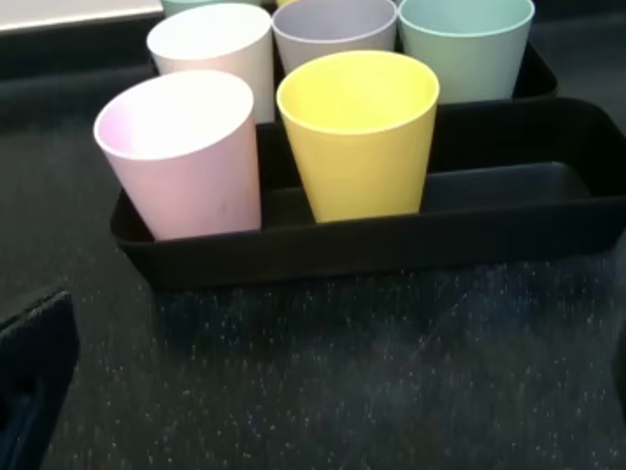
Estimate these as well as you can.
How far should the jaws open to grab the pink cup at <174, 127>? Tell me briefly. 6.5 cm or so.
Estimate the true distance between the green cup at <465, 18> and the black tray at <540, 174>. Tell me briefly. Around 11.2 cm.
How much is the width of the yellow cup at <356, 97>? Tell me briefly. Best guess: 6.3 cm.
